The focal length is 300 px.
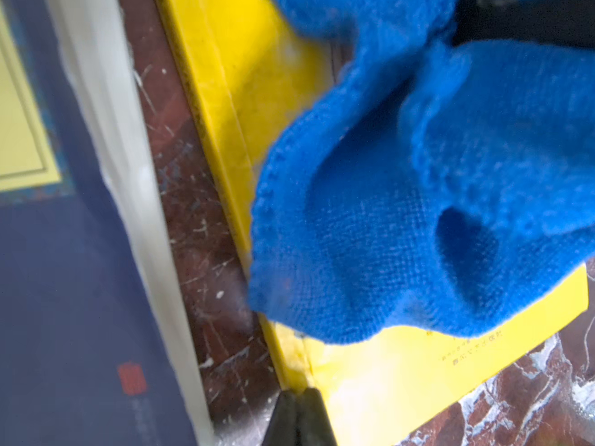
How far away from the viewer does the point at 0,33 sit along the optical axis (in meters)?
0.065

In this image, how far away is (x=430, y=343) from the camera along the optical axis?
113 mm

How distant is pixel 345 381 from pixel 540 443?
0.156 m

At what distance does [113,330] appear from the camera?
0.076 metres

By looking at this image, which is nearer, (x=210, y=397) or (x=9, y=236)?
(x=9, y=236)

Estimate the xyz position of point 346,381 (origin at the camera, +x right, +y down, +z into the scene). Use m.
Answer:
(0.017, 0.050, 0.101)

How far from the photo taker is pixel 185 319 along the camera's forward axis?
86 millimetres

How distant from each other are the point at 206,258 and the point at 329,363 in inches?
2.00

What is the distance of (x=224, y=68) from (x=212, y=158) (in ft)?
0.072

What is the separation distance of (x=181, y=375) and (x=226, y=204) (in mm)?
47

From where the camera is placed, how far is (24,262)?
0.069 meters

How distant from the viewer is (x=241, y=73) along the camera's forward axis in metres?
0.083

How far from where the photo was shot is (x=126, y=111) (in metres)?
0.074

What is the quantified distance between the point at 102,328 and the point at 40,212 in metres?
0.029

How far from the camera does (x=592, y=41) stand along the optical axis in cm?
6.2

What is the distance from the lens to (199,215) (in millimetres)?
89

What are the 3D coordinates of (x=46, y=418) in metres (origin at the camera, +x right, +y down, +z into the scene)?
(-0.061, 0.045, 0.073)

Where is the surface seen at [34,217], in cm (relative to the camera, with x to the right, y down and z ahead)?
(-5.9, -0.1, 6.9)

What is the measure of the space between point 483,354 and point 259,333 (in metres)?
0.094

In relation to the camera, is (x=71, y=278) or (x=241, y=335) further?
(x=241, y=335)
